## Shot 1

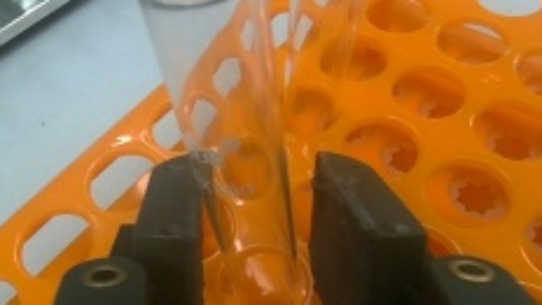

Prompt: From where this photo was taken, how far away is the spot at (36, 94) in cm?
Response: 21.5

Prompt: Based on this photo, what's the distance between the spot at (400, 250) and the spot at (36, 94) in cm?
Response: 19.0

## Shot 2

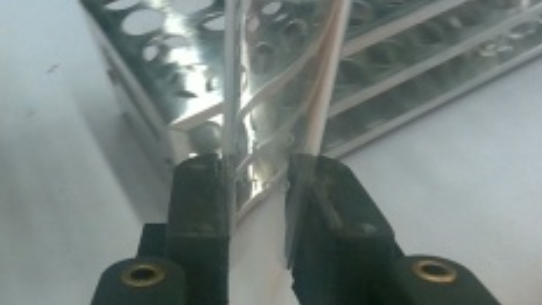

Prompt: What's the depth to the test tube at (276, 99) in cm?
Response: 7.5

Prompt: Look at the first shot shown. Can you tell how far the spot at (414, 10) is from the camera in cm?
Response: 15.7

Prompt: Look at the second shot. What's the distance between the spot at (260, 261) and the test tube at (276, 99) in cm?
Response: 3.5

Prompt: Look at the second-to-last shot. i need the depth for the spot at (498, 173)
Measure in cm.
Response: 12.0

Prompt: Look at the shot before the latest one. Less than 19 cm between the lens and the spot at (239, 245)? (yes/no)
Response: yes

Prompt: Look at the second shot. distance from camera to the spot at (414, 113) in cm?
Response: 26.4

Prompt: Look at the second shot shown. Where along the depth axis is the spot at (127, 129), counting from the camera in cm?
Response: 27.9

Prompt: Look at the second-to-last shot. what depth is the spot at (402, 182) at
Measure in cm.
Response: 12.0

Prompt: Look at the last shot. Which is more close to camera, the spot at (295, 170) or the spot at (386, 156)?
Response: spot at (295, 170)

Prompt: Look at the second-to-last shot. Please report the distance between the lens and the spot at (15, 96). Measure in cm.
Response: 21.5

